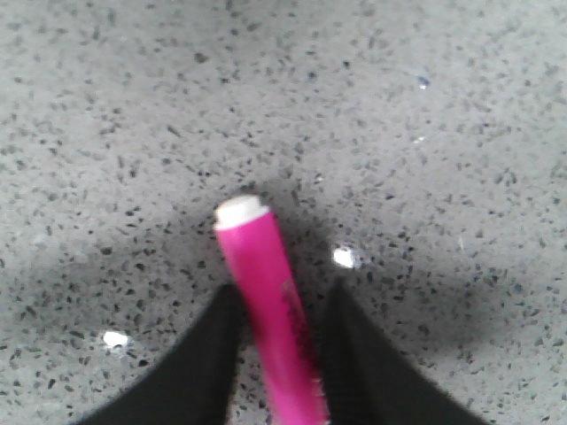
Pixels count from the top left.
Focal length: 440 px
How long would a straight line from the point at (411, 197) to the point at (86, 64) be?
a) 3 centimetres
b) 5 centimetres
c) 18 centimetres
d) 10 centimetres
d
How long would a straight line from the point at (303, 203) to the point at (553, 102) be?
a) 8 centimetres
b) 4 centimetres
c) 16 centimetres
a
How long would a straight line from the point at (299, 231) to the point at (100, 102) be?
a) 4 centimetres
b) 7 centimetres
b
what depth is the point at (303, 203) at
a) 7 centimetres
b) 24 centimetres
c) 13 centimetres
c
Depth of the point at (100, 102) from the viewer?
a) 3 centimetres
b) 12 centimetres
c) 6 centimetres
b
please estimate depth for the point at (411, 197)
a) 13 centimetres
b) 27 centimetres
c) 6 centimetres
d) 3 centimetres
a
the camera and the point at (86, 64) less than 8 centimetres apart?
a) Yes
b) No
b
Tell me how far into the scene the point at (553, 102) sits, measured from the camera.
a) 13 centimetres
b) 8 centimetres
a
